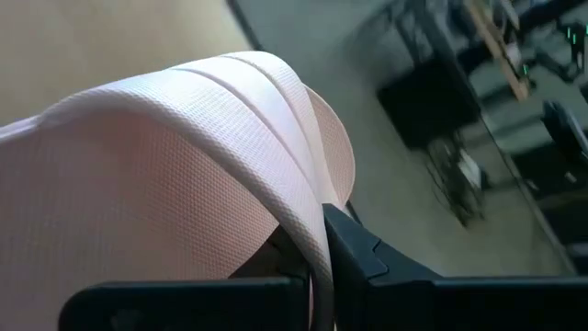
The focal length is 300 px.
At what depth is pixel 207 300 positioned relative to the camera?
3.4 centimetres

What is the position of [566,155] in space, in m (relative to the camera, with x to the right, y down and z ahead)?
(2.697, -0.091, 2.909)

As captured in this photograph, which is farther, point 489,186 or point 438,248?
point 489,186

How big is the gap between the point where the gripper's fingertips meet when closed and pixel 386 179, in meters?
2.221

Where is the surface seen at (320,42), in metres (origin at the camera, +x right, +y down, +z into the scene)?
(0.206, -0.917, 2.235)

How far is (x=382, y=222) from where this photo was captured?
2010mm

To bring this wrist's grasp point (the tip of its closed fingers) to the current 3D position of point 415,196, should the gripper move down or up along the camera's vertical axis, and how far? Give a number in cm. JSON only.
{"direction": "down", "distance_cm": 23.4}

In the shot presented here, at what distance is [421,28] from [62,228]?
3.185m

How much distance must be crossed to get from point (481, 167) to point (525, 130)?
57.0 cm

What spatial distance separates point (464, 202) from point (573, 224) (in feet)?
4.632

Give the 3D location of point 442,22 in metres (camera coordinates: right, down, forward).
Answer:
(1.345, -1.281, 2.659)

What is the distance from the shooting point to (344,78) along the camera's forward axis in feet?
7.522

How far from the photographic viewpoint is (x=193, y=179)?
0.427 feet

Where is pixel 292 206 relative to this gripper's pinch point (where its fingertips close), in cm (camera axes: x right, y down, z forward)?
(-1.1, -0.9, -3.7)

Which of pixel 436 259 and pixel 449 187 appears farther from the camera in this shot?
pixel 449 187

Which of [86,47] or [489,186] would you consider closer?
[86,47]

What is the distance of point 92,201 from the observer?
0.119 metres

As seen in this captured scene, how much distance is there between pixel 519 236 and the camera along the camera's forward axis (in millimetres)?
3622

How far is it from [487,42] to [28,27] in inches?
115.61

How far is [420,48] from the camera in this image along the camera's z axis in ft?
9.508

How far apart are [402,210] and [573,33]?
6.879ft

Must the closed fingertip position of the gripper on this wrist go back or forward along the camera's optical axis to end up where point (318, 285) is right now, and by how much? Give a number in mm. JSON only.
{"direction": "back", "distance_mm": 37}

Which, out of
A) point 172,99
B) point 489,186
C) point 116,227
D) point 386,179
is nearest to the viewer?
point 172,99

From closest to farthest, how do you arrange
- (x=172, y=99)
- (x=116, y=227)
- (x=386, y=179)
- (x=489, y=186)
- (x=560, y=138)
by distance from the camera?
1. (x=172, y=99)
2. (x=116, y=227)
3. (x=386, y=179)
4. (x=560, y=138)
5. (x=489, y=186)

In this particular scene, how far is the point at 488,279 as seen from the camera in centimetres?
3.5

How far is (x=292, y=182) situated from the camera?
0.079 metres

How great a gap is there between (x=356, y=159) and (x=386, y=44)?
1.576 metres
